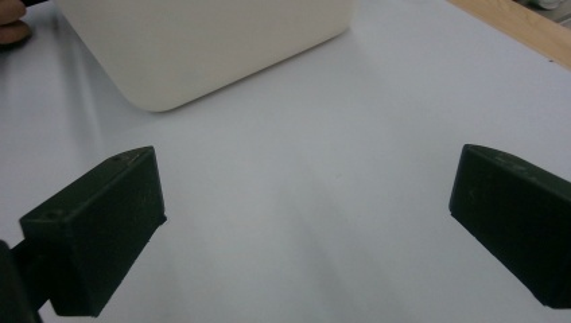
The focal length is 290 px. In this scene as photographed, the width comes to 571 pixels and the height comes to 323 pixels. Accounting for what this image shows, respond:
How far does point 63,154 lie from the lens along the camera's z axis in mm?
248

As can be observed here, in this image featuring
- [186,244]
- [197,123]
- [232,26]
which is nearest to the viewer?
[186,244]

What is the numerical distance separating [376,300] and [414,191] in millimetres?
82

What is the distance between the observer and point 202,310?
0.18 meters

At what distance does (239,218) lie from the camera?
0.680 feet

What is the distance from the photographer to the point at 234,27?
23.1 centimetres

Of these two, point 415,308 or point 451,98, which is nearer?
point 415,308

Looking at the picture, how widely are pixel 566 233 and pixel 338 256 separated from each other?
5.46 inches

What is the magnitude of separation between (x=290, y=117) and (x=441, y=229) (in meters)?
0.14

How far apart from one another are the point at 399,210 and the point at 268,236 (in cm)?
9.3

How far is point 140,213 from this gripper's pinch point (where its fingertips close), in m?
0.06

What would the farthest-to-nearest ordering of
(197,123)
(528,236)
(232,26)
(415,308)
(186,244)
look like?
(197,123) → (232,26) → (186,244) → (415,308) → (528,236)

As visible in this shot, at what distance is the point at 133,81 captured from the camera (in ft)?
0.74

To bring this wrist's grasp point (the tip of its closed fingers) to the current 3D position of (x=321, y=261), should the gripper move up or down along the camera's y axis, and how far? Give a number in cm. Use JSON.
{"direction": "down", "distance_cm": 5.6}

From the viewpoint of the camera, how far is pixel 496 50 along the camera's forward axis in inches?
11.49

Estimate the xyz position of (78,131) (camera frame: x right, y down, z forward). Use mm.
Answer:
(-185, -28, 262)

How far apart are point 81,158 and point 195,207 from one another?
117 millimetres

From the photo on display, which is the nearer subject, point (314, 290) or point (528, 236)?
point (528, 236)

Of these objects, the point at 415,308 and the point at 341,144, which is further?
the point at 341,144

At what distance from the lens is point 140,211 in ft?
0.25

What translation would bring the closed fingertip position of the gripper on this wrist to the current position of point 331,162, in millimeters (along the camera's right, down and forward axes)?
(28, -8, 117)

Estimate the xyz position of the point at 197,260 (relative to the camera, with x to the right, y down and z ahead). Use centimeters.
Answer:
(-5.7, 6.5, 19.2)

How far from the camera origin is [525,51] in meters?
0.29

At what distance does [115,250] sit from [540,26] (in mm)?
445

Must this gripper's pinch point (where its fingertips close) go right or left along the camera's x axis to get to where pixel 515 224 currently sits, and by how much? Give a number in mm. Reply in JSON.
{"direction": "right", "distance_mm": 47}

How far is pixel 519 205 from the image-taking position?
6.9 centimetres

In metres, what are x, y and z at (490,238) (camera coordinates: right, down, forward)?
(0.055, 0.020, 0.077)
